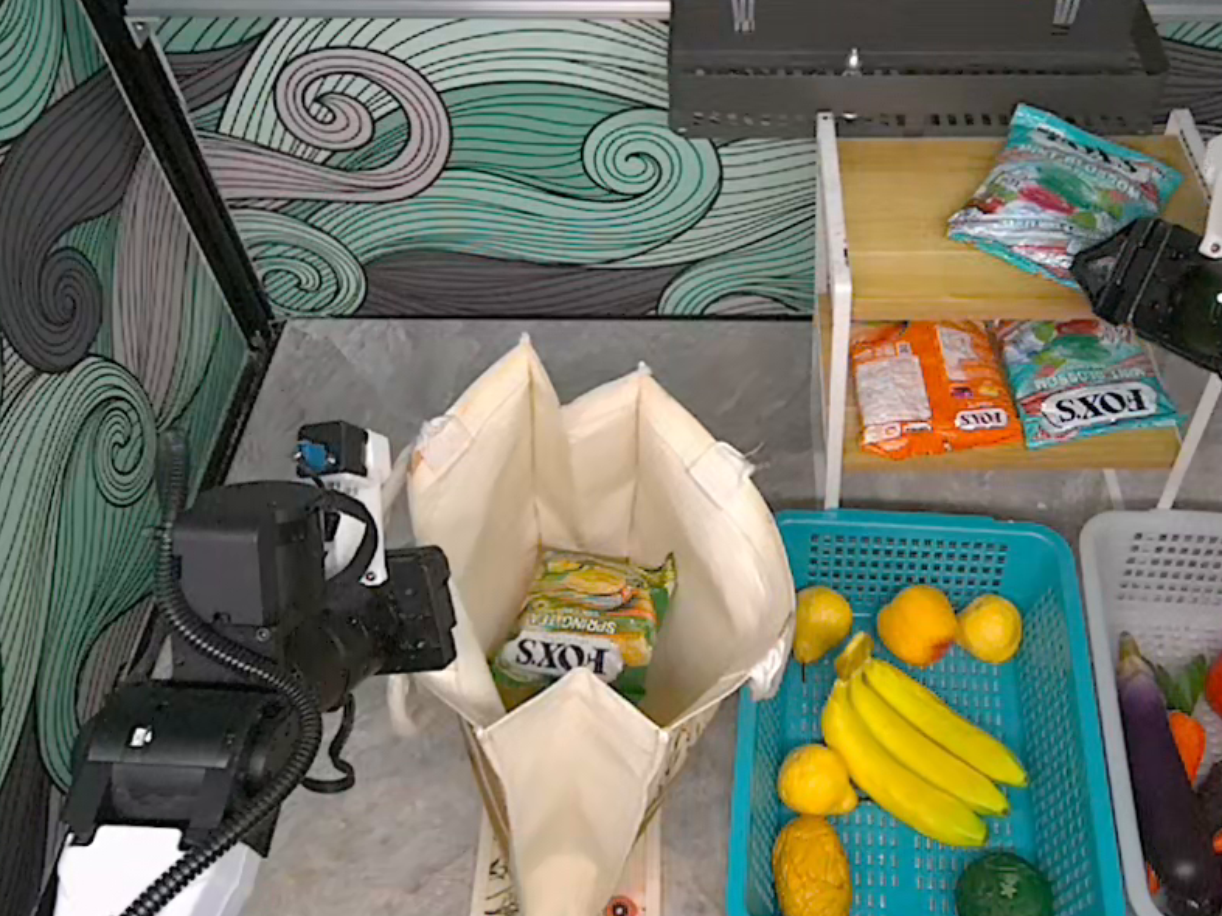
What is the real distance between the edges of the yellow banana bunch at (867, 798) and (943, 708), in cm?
9.4
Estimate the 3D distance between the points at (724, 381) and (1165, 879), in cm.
62.8
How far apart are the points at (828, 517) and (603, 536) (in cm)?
19.6
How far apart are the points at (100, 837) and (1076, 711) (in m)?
0.641
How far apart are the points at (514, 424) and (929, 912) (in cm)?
47.5
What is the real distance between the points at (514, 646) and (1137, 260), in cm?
53.4
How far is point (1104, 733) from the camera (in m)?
0.823
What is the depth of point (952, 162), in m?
0.899
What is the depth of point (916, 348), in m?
0.951
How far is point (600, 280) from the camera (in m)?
1.228
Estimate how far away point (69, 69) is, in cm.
94.2
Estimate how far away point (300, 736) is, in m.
0.508
